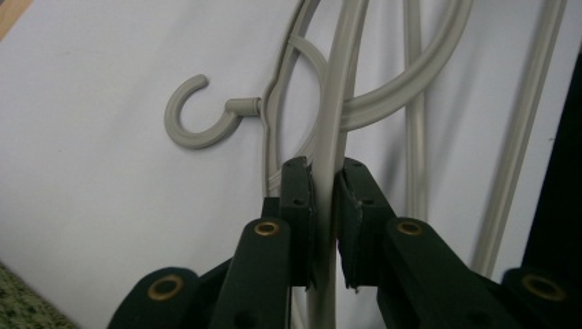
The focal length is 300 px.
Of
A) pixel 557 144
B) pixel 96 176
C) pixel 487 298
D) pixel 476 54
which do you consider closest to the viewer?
pixel 487 298

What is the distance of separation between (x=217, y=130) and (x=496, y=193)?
0.18 m

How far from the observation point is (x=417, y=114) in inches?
7.62

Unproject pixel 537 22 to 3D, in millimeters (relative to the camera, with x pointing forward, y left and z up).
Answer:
(196, -163, 94)

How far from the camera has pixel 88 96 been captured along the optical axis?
0.26 m

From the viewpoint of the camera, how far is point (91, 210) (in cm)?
22.5

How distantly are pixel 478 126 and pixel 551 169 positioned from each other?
44mm

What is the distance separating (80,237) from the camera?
220mm

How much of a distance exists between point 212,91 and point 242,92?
26mm

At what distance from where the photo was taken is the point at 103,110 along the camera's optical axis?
0.838 feet

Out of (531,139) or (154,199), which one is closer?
(531,139)

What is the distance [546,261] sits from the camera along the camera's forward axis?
0.514 feet

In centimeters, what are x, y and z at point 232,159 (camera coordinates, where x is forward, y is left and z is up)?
(21.4, 4.2, 0.3)

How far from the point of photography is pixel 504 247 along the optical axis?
16.0 cm

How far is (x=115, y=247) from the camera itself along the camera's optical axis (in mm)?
211

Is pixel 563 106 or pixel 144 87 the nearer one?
pixel 563 106

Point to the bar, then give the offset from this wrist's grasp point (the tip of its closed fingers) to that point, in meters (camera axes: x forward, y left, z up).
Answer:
[327, 170], offset (-0.019, -0.002, 0.006)

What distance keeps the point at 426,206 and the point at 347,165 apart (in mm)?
96
